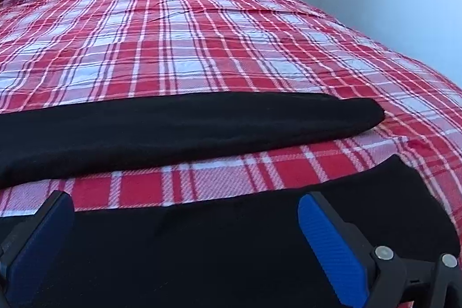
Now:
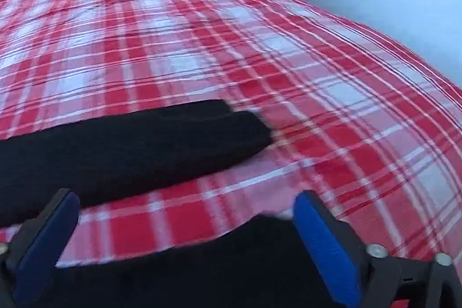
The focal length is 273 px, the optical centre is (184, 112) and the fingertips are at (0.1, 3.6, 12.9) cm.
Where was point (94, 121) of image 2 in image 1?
[223, 95]
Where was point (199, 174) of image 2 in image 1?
[313, 140]
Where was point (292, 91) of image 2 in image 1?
[377, 98]
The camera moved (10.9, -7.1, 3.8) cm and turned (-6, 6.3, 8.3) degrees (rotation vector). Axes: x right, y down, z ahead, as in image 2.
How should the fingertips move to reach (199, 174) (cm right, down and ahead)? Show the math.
Match in image 1: (313, 140)
Lens distortion: too large to triangulate
Depth by eye: about 22.2 cm
Right of the camera: about 1.3 cm
Down from the camera: about 5.2 cm
From the fingertips = (right, down, depth) - fingertips = (1.3, 5.2, 22.2) - (0.1, 3.6, 12.9) = (1.2, 1.6, 9.3) cm
Would the fingertips close on that exact spot? no
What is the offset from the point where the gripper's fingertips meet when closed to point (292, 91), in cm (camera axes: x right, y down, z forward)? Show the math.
Match in image 1: (377, 98)
Lens distortion: too large to triangulate
Depth by eye: about 32.3 cm
Right of the camera: about 13.6 cm
Down from the camera: about -2.6 cm
From the fingertips = (right, down, depth) - fingertips = (13.6, -2.6, 32.3) - (0.1, 3.6, 12.9) = (13.5, -6.2, 19.4) cm
Would the fingertips close on that exact spot? no
